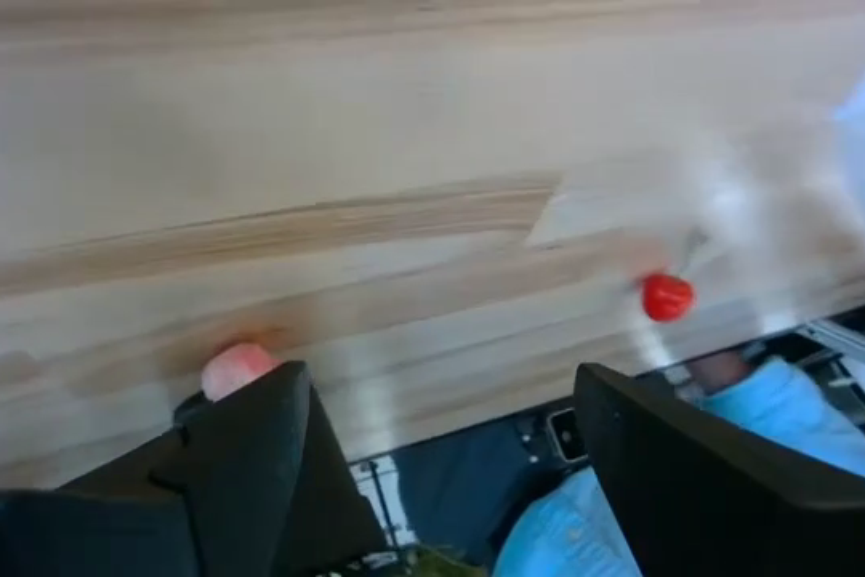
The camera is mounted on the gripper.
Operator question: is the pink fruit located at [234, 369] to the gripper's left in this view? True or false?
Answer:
true
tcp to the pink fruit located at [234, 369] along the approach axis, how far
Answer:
approx. 86 mm
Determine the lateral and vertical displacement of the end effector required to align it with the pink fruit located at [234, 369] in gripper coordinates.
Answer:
left 75 mm / down 42 mm
